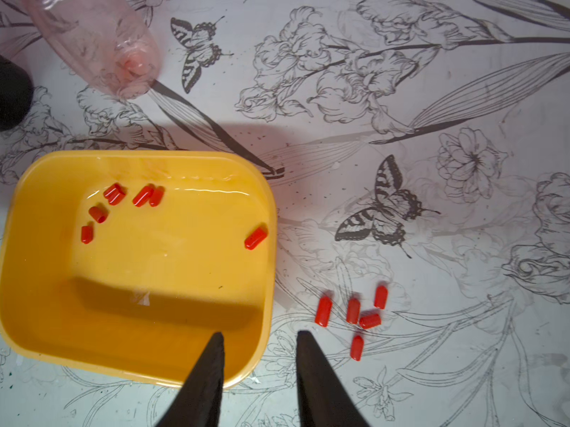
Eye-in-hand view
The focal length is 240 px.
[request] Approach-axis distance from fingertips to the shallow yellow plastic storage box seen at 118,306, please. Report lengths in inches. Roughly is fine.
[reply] about 5 inches
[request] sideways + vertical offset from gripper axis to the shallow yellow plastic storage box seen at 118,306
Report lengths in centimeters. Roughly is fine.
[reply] left: 15 centimeters, then down: 11 centimeters
